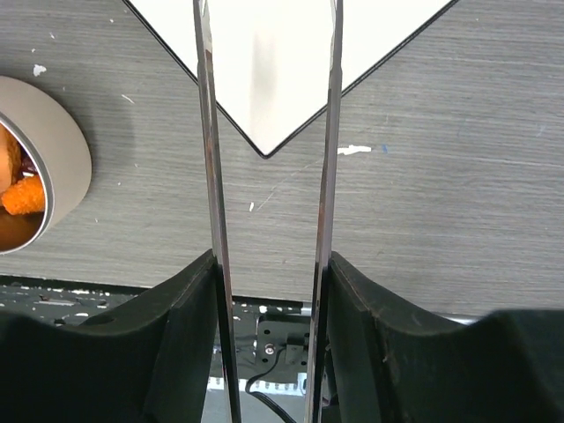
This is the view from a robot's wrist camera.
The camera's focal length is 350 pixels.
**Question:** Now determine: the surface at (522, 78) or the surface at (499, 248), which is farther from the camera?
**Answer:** The surface at (499, 248).

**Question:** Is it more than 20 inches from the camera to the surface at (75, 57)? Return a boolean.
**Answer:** False

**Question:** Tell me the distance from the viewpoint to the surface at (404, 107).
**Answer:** 9.8 inches.

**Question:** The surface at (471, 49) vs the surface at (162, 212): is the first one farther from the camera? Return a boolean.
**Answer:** False

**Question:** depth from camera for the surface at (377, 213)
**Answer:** 11.4 inches.

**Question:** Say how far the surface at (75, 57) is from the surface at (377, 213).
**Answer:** 10.1 inches.

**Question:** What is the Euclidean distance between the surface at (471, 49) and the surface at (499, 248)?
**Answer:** 6.6 inches.

